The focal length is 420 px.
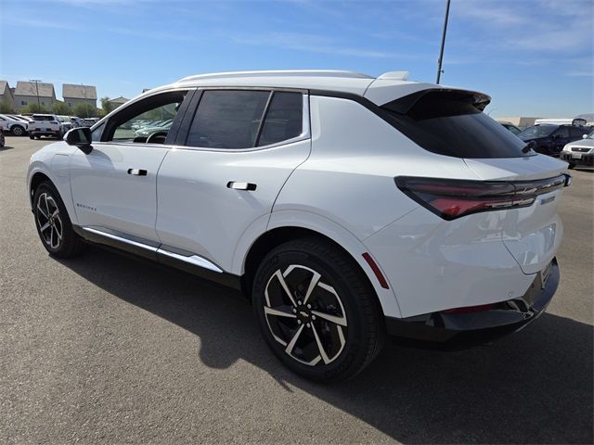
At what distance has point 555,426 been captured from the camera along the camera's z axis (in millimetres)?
2219

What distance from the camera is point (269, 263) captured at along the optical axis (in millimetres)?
2574

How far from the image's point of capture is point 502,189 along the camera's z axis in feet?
6.43

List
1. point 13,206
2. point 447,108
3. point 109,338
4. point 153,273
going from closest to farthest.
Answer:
point 447,108, point 109,338, point 153,273, point 13,206

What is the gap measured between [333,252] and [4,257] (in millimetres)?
4023

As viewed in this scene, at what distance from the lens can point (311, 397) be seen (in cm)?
246

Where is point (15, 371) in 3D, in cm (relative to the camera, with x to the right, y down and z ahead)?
(-173, 92, 259)

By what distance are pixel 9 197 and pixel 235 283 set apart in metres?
6.97

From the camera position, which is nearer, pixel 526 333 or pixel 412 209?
pixel 412 209

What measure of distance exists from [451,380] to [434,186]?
1.35 metres

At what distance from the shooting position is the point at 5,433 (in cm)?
210

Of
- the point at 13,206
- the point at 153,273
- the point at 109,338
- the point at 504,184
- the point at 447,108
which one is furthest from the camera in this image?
the point at 13,206

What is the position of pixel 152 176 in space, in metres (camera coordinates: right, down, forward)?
(-1.08, -0.34, 3.16)

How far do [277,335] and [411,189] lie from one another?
1.26 meters

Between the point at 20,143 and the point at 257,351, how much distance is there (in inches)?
1057

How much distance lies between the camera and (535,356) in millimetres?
2883

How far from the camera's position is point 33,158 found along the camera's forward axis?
444 cm

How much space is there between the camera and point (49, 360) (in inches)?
107

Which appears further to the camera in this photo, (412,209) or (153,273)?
(153,273)

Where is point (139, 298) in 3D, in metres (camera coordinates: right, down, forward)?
(-1.37, 0.66, 3.66)

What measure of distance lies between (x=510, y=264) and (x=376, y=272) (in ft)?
2.08

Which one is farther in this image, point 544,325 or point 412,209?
point 544,325

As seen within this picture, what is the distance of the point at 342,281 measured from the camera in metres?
2.25
